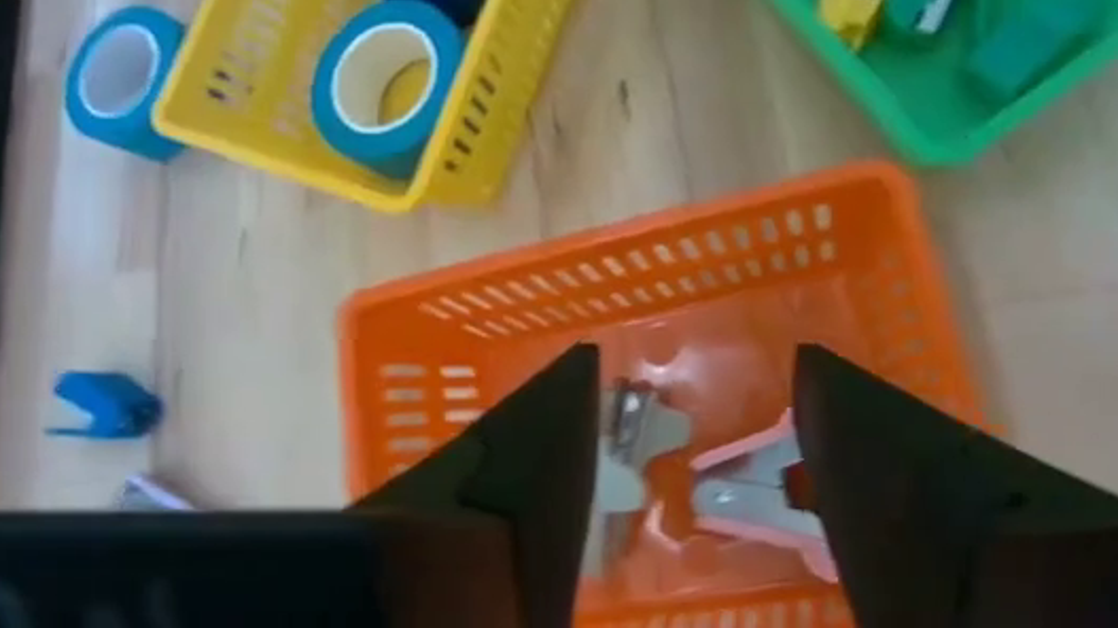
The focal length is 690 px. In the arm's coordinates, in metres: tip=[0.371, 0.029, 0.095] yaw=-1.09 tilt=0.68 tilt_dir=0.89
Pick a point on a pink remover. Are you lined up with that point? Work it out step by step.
Pink remover: pixel (743, 484)
Spot straight below the gripper: (782, 403)
Gap right in the image ≈ -0.010 m
Gap up in the image ≈ -0.022 m
Image right, in the arm's axes = (cos(yaw), sin(yaw)) = (cos(-1.09), sin(-1.09)) = (0.462, -0.887)
Image up, in the arm's axes = (-sin(yaw), cos(yaw)) = (0.887, 0.462)
Move = gap right × image right + gap up × image up = -0.010 × (0.462, -0.887) + (-0.022) × (0.887, 0.462) = (-0.024, -0.001) m
Goal = tip + move = (0.371, 0.029) + (-0.024, -0.001) = (0.347, 0.028) m
Distance to move = √((-0.024)² + (-0.001)²) = 0.024 m
Lined up (within 0.02 m)? 0.024 ≥ 0.02, so no
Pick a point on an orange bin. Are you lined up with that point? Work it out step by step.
Orange bin: pixel (592, 302)
Spot straight below the gripper: (782, 403)
Gap right in the image ≈ -0.052 m
Gap up in the image ≈ 0.030 m
Image right, in the arm's axes = (cos(yaw), sin(yaw)) = (cos(-1.09), sin(-1.09)) = (0.462, -0.887)
Image up, in the arm's axes = (-sin(yaw), cos(yaw)) = (0.887, 0.462)
Move = gap right × image right + gap up × image up = -0.052 × (0.462, -0.887) + 0.030 × (0.887, 0.462) = (0.003, 0.060) m
Goal = tip + move = (0.371, 0.029) + (0.003, 0.060) = (0.374, 0.089) m
Distance to move = √(0.003² + 0.060²) = 0.060 m
Lined up (within 0.02 m)? 0.060 ≥ 0.02, so no
